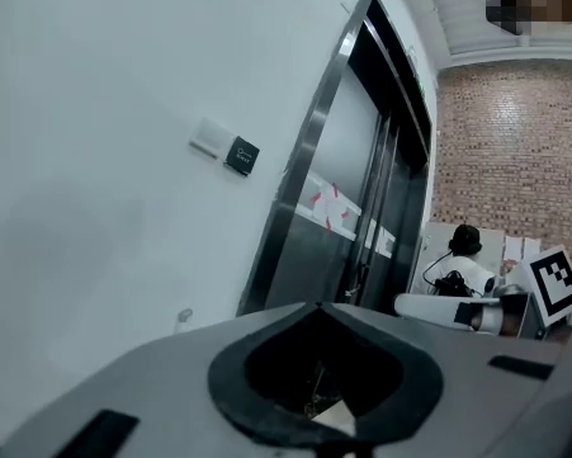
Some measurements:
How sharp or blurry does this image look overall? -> The image is somewhat soft and blurry, with little fine detail.
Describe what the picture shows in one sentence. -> A tilted wide-angle view shows a grey gripper in front of a white wall and dark-framed double doors, with a brick wall, a person in a black hat and a black-and-white square marker on the right.
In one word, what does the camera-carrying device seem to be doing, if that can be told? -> Unclear
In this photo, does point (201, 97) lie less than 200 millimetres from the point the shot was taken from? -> No
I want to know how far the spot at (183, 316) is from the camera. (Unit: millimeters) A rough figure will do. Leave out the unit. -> 488
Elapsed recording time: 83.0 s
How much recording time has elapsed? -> 83.0 seconds
